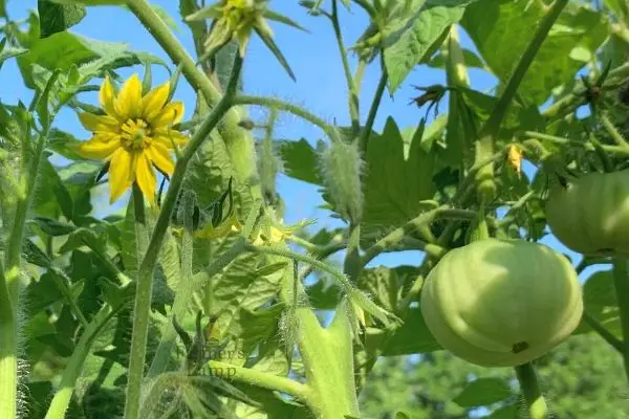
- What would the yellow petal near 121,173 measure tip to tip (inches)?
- It's about 0.8 inches long.
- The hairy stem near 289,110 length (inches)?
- I'd put the hairy stem near 289,110 at 1.5 inches.
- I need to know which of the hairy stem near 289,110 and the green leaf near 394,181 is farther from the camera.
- The green leaf is deeper.
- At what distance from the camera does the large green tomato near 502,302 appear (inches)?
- That's 20.8 inches.
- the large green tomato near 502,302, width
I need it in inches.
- It measures about 2.4 inches.
